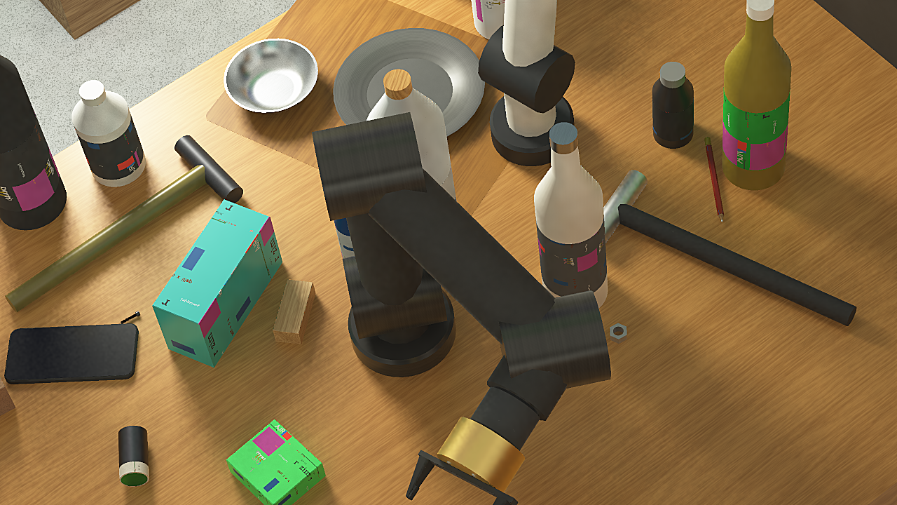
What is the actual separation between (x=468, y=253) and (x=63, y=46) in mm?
2033

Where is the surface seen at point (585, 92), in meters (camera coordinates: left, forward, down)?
(-0.171, 2.694, -0.199)

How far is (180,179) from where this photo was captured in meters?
2.64

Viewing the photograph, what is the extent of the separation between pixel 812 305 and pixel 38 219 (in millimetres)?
941

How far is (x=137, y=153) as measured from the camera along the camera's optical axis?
8.724 ft

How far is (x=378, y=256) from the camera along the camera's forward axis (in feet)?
7.53

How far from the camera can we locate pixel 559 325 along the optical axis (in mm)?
2175

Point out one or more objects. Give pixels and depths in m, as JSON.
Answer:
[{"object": "battery", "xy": [133, 456], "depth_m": 2.417}]

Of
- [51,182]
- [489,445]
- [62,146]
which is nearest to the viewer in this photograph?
[489,445]

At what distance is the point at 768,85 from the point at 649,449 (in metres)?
0.43

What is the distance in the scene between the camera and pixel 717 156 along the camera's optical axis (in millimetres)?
2619

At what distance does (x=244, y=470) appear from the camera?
2.40 metres

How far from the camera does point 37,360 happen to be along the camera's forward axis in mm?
2531

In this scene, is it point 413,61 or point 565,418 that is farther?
point 413,61

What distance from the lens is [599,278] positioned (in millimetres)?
2464

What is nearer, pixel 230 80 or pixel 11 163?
pixel 11 163

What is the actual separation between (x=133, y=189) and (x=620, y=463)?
71.7cm

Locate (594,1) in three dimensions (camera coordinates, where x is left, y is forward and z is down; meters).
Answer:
(-0.189, 2.778, -0.324)
